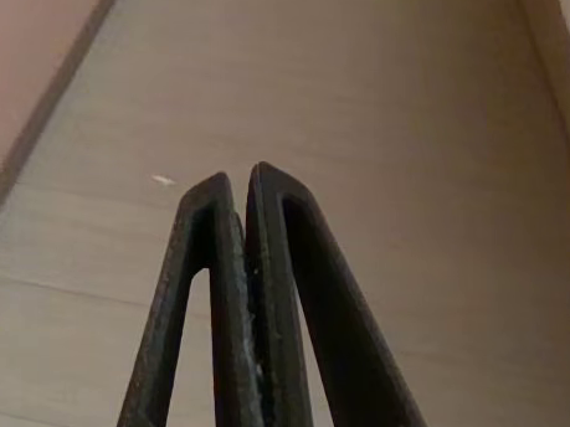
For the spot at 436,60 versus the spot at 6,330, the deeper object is the spot at 436,60.
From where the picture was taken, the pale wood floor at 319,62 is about 1.49 metres away.
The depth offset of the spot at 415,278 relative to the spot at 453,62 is -0.45 metres.
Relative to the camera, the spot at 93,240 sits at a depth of 1.05 metres.
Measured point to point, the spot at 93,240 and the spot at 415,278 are 0.43 metres apart.
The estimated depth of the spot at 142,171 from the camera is 1.18 metres.
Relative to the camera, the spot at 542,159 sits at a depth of 1.35 metres.
